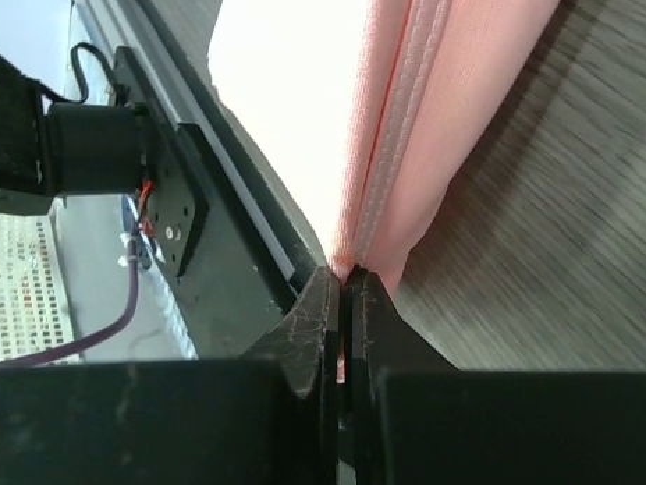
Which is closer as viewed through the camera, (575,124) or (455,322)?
(575,124)

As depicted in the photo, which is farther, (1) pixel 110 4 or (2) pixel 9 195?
(1) pixel 110 4

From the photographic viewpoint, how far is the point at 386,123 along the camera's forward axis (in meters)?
0.126

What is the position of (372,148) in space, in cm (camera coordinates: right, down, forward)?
(1.2, -2.2, 12.7)

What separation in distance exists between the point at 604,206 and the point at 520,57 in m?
0.043

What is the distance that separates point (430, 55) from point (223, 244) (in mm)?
220

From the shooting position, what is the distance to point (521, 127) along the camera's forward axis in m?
0.149

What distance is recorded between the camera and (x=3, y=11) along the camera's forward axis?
1.905ft

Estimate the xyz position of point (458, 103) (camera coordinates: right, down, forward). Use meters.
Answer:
(0.034, -0.035, 0.134)

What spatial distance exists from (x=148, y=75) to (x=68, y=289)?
0.431m

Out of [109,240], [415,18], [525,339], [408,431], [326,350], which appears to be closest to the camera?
[408,431]

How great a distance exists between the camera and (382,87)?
0.122 m

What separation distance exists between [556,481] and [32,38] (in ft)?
2.341

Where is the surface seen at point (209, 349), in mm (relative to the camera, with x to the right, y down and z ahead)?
(-70, 66, 347)

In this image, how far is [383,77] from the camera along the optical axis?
0.398 feet

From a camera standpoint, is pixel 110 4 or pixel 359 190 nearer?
pixel 359 190

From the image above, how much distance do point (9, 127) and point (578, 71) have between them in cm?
31.3

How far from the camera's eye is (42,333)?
2.171ft

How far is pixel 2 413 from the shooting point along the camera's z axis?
0.034 metres

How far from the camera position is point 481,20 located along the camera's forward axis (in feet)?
0.407

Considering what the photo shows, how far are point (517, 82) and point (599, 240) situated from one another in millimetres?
50

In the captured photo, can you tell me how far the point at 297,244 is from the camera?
0.916 ft

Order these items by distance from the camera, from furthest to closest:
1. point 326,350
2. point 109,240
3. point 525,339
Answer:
point 109,240 > point 525,339 > point 326,350
